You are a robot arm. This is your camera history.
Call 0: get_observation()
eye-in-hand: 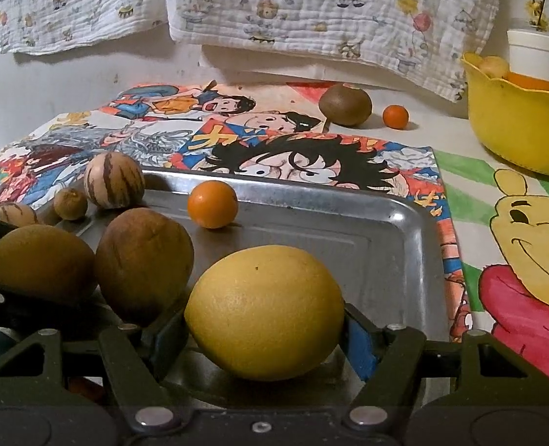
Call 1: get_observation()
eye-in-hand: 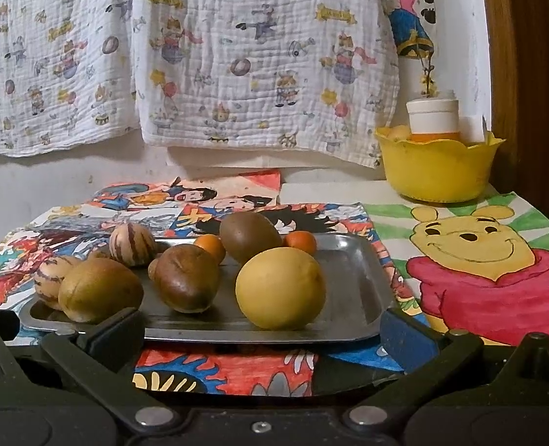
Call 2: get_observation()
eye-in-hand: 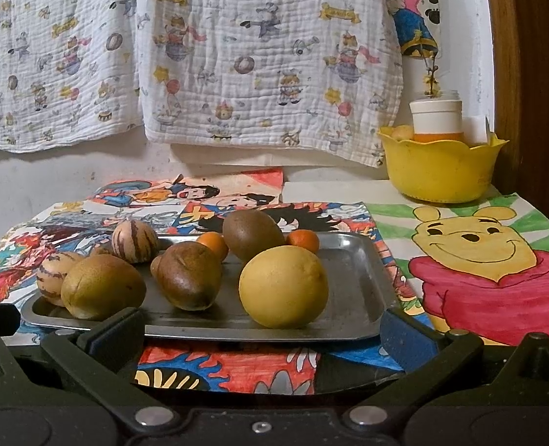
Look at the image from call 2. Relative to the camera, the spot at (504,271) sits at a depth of 12.3 in.
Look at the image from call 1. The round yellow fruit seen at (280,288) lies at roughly 8.8 in from the camera.
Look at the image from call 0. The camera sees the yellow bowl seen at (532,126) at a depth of 11.4 in.
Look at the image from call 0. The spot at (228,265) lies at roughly 4.9 in from the camera.
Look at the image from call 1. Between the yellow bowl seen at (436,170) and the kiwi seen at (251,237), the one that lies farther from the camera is the yellow bowl.
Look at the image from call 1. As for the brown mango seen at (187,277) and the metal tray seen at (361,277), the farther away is the metal tray.
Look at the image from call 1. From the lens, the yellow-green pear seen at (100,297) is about 9.3 in away.
